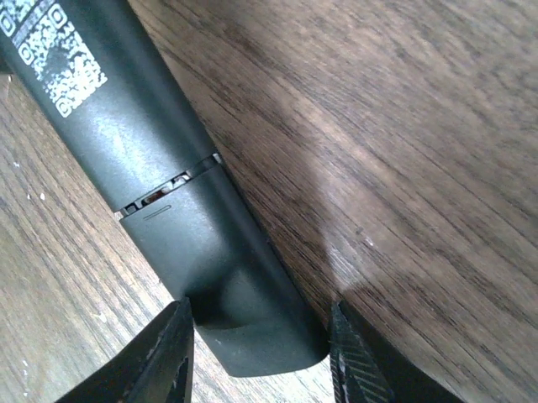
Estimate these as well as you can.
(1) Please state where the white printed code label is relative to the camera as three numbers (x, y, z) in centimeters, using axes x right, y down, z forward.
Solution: (-4.7, -3.4, 7.4)
